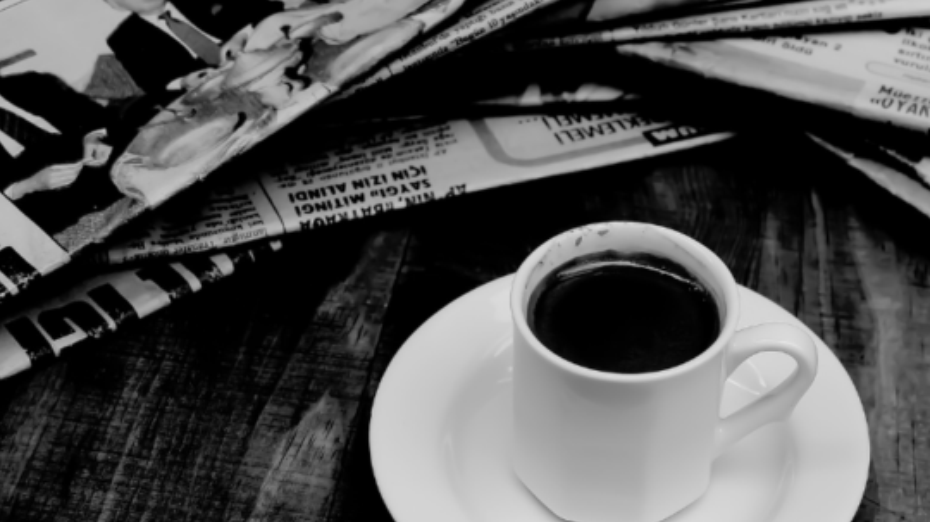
Q: Tell me the width of the white coffee cup at column 636, row 412 in the real world. Use centimeters.
A: 6.6
Q: What's the camera's distance to the white coffee cup at column 636, row 412 (centimeters)?
A: 41.9
